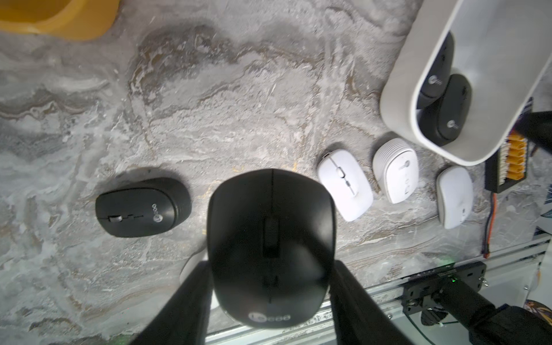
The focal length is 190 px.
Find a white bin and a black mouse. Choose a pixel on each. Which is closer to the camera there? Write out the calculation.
White bin: pixel (501, 31), depth: about 25.1 cm
Black mouse: pixel (271, 213), depth: about 8.1 cm
Depths: 8.1 < 25.1
Closer to the camera: black mouse
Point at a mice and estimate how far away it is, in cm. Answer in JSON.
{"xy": [432, 90], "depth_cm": 24.7}
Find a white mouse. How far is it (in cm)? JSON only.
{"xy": [342, 176], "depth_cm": 25.8}
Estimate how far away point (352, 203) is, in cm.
27.2
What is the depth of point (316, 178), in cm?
27.6
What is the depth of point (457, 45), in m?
0.27
